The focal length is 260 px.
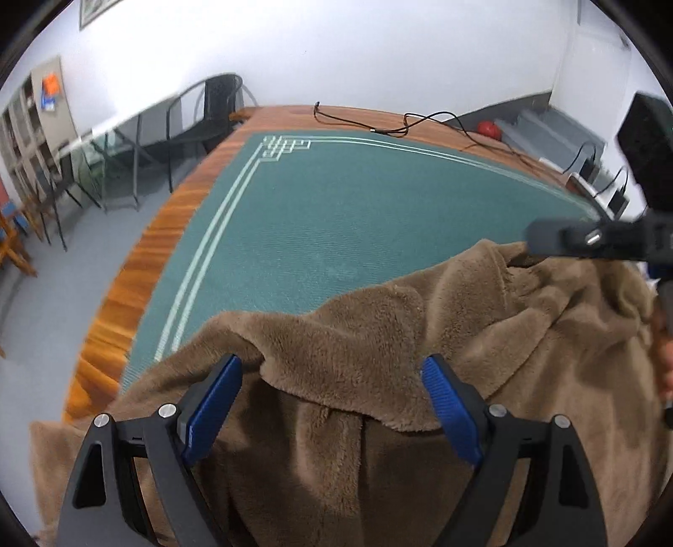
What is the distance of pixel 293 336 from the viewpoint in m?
0.12

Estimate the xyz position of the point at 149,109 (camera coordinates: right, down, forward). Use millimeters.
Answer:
(-1393, -1350, 1261)

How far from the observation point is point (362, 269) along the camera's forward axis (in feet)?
0.65

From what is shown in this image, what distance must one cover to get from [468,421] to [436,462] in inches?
2.57

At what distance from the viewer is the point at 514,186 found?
0.32 m

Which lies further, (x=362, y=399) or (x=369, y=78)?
(x=369, y=78)

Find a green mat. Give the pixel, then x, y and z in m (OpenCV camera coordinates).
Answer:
(336, 219), at (0.005, -0.061, 0.233)

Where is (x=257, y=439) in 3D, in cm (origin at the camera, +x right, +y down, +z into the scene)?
(-3.8, 7.9, 11.3)

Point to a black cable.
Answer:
(390, 131)

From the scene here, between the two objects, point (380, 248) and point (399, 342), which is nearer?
point (399, 342)

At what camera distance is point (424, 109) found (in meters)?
1.40

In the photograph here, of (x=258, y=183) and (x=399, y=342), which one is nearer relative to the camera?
(x=399, y=342)

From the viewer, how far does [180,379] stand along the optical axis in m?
0.12

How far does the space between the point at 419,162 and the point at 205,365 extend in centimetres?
34.9

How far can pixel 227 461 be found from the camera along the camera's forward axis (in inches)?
4.05

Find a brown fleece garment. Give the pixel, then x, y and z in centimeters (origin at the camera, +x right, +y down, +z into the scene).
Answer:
[420, 336], at (5.2, 3.0, 14.3)

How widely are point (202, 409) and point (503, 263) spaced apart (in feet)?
0.69

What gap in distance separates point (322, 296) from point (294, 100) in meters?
1.79

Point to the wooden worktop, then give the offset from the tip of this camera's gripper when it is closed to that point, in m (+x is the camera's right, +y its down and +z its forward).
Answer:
(176,235), offset (-0.150, -0.083, 0.086)

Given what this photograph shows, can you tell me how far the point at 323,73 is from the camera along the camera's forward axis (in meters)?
1.26

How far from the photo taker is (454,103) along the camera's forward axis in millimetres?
1316
